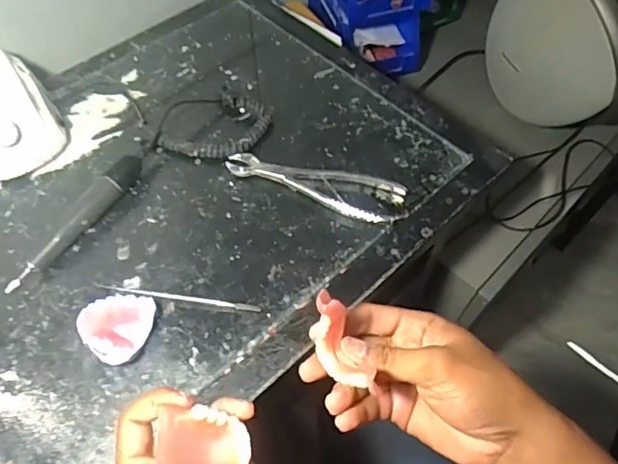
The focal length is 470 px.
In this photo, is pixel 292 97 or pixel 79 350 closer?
pixel 79 350

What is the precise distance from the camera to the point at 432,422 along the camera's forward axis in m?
0.316

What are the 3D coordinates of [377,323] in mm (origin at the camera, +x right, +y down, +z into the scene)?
(49, 66, 342)

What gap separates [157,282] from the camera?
0.457m

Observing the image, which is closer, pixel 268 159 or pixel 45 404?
pixel 45 404

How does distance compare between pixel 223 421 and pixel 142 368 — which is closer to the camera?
pixel 223 421

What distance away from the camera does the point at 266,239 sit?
484 millimetres

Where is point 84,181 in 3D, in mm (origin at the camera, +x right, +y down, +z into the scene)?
(-247, -55, 521)

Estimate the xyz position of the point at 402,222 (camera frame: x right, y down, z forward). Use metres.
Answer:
(0.097, -0.010, 0.496)

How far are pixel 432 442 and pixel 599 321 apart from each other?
1.060 m

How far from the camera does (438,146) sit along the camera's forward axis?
0.549 m

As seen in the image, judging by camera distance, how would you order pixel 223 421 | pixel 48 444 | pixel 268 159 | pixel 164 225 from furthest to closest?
pixel 268 159
pixel 164 225
pixel 48 444
pixel 223 421

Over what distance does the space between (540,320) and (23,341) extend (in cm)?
113.5

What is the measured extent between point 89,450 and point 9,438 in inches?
2.63

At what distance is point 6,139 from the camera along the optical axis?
0.488 meters

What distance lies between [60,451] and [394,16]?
770mm

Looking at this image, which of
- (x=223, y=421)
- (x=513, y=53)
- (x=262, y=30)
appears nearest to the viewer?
(x=223, y=421)

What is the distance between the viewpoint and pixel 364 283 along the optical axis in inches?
18.08

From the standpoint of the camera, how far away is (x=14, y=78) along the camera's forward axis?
50.5cm

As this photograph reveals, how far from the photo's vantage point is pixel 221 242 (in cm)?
48.2

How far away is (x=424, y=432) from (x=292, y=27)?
21.73 inches

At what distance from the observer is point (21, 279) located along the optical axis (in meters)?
0.449

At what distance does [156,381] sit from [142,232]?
15.6 cm
